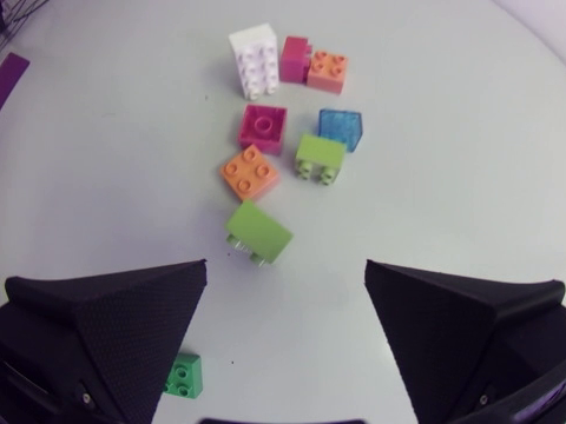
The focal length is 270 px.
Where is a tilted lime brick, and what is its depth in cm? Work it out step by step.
Location: (258, 231)
Opposite edges: (232, 215), (280, 253)
Apparent size = sqrt((280 - 232)^2 + (253 - 215)^2) = 61 px
True size ≈ 3.1 cm
Depth = focal length * true size / apparent size = 270 * 3.1 / 61 = 13.7 cm
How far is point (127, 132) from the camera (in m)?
0.219
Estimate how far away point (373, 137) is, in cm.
21.4
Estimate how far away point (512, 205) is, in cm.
19.8
